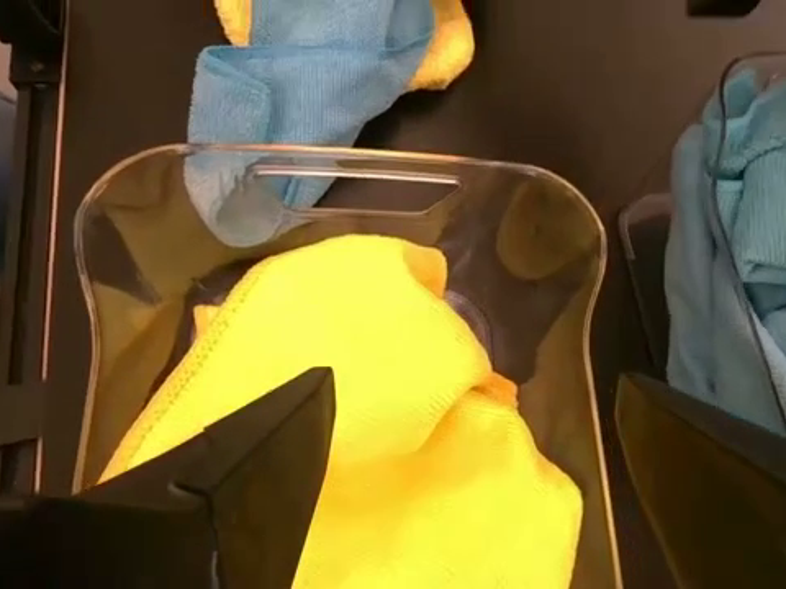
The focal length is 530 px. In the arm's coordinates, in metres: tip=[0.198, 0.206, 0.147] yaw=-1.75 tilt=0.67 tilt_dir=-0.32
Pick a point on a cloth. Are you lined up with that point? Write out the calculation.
Cloth: at (449, 509)
Going straight down, the gripper lands at: (437, 418)
Error right in the image ≈ 0.006 m
Error up in the image ≈ -0.031 m
Image right, in the arm's axes = (cos(yaw), sin(yaw)) = (cos(-1.75), sin(-1.75)) = (-0.178, -0.984)
Image up, in the arm's axes = (-sin(yaw), cos(yaw)) = (0.984, -0.178)
Move = error right * image right + error up * image up = 0.006 * (-0.178, -0.984) + (-0.031) * (0.984, -0.178) = (-0.032, 0.000) m
New position = tip + move = (0.198, 0.206) + (-0.032, 0.000) = (0.166, 0.206) m
Distance to move = sqrt((-0.032)^2 + 0.000^2) = 0.032 m
Lined up (within 0.02 m)? 0.032 >= 0.02, so no
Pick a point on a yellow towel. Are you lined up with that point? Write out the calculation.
Yellow towel: at (449, 54)
Going straight down, the gripper lands at: (437, 418)
Error right in the image ≈ 0.016 m
Error up in the image ≈ 0.217 m
Image right, in the arm's axes = (cos(yaw), sin(yaw)) = (cos(-1.75), sin(-1.75)) = (-0.178, -0.984)
Image up, in the arm's axes = (-sin(yaw), cos(yaw)) = (0.984, -0.178)
Move = error right * image right + error up * image up = 0.016 * (-0.178, -0.984) + 0.217 * (0.984, -0.178) = (0.211, -0.054) m
New position = tip + move = (0.198, 0.206) + (0.211, -0.054) = (0.409, 0.152) m
Distance to move = sqrt(0.211^2 + (-0.054)^2) = 0.218 m
Lined up (within 0.02 m)? 0.218 >= 0.02, so no
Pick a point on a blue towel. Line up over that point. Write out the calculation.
Blue towel: at (292, 90)
Going straight down, the gripper lands at: (437, 418)
Error right in the image ≈ -0.066 m
Error up in the image ≈ 0.156 m
Image right, in the arm's axes = (cos(yaw), sin(yaw)) = (cos(-1.75), sin(-1.75)) = (-0.178, -0.984)
Image up, in the arm's axes = (-sin(yaw), cos(yaw)) = (0.984, -0.178)
Move = error right * image right + error up * image up = -0.066 * (-0.178, -0.984) + 0.156 * (0.984, -0.178) = (0.165, 0.037) m
New position = tip + move = (0.198, 0.206) + (0.165, 0.037) = (0.363, 0.243) m
Distance to move = sqrt(0.165^2 + 0.037^2) = 0.169 m
Lined up before moving (within 0.02 m)? 0.169 >= 0.02, so no
